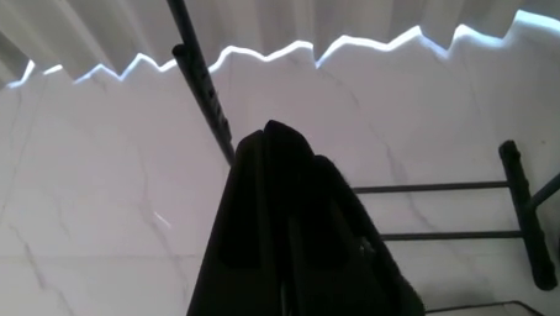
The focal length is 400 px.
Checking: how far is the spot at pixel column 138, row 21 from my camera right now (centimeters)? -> 132
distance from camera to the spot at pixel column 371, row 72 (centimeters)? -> 141
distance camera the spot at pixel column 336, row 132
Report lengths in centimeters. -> 132
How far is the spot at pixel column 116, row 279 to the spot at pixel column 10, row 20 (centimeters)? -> 96
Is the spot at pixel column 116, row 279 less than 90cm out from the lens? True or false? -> false
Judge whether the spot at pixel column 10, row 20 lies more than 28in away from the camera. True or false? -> true
